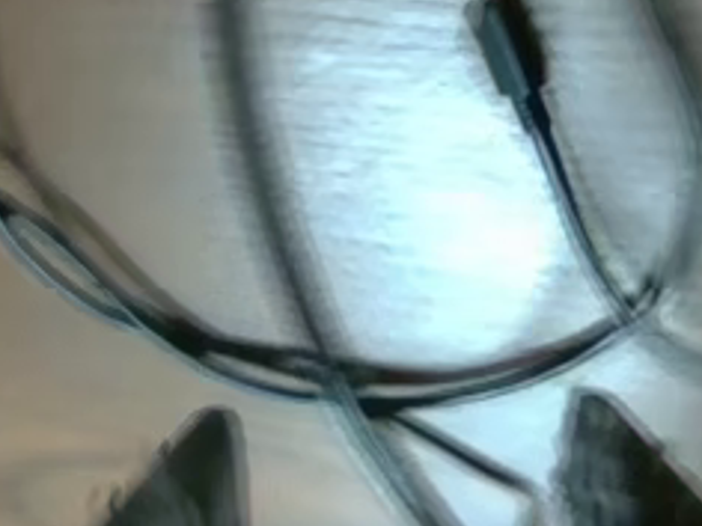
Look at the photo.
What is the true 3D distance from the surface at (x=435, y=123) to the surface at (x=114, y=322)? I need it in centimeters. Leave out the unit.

12.9

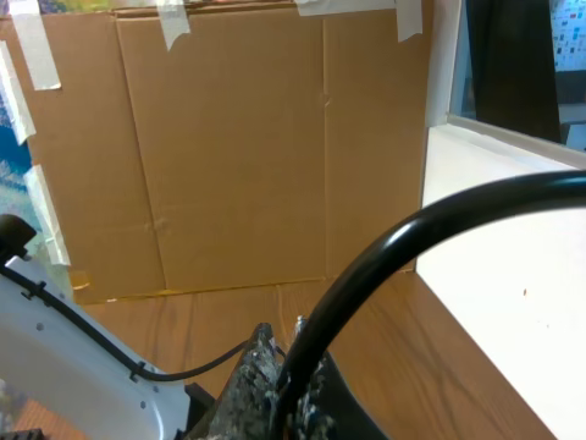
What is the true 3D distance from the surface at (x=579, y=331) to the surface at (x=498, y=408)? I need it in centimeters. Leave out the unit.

18.5

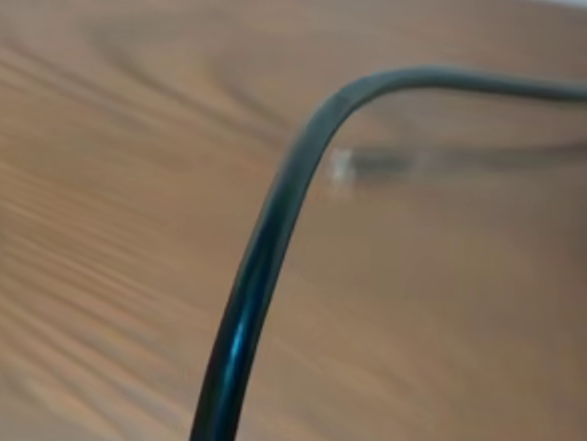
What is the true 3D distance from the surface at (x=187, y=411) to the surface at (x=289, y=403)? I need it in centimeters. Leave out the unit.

5.7

